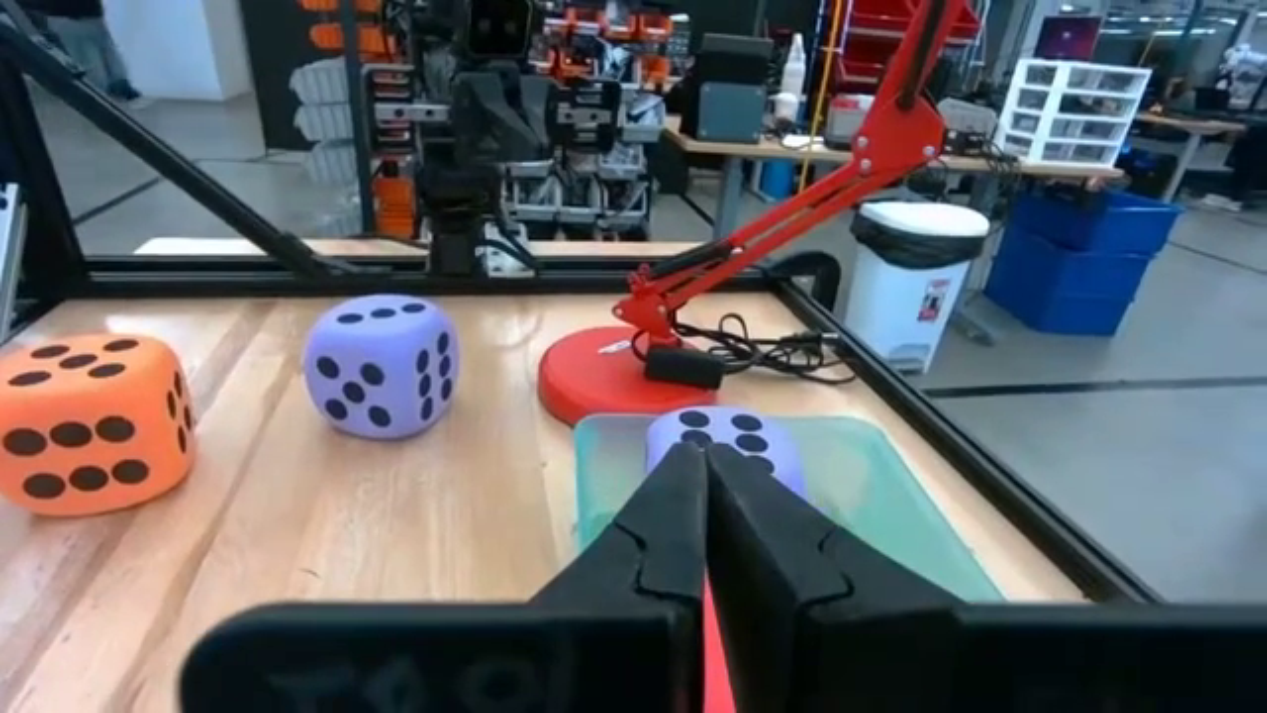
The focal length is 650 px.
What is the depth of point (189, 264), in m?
0.659
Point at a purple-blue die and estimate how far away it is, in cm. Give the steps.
Position in the image: (381, 353)
Endpoints: (303, 367), (458, 367)
Apparent size = 458 - 303 = 155 px
Real size: about 10.3 cm
Distance from the camera = focal length * real size / apparent size = 650 * 10.3 / 155 = 43.2 cm
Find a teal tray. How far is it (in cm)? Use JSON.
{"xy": [864, 488], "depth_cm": 38.4}
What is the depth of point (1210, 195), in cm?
500.9
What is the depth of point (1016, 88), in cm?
245.5
